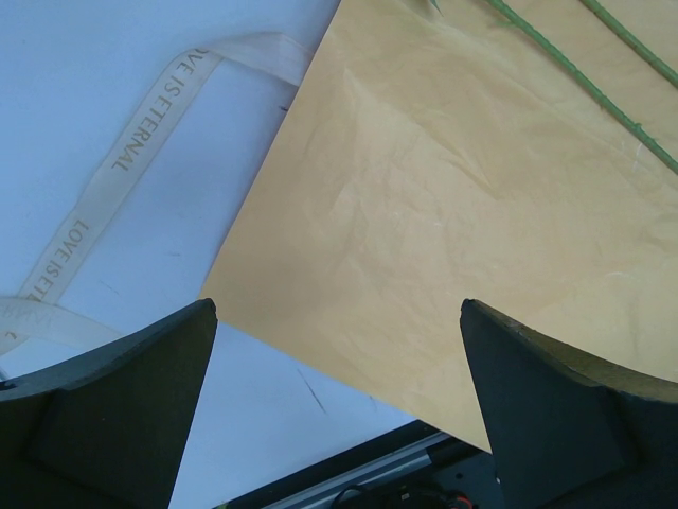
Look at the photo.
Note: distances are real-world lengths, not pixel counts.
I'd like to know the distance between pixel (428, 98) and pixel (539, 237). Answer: 0.129 meters.
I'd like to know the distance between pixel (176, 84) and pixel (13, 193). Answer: 0.135 meters.
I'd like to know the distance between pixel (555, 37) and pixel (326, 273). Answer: 0.215 meters.
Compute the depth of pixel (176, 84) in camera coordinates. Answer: 0.261 meters.
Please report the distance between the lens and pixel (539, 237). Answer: 0.301 meters.
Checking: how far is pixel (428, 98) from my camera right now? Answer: 0.267 meters.
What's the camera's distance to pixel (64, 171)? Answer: 0.274 meters.
